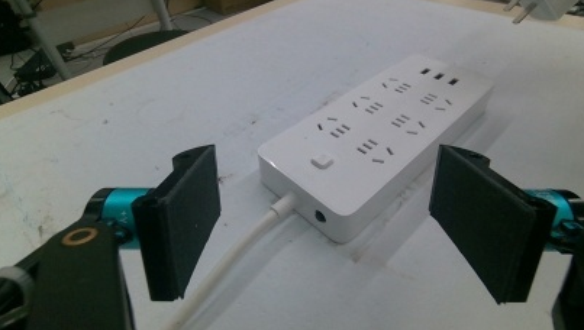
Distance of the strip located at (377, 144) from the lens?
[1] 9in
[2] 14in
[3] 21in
[1]
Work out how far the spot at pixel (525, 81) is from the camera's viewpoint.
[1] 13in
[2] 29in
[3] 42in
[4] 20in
[1]
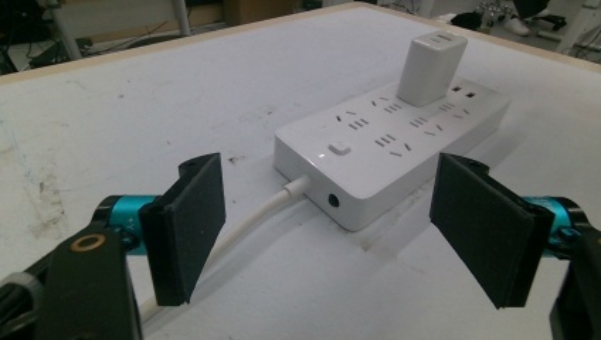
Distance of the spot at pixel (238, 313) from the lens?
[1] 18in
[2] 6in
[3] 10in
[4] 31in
[2]
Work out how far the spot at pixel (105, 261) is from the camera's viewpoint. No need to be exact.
2in
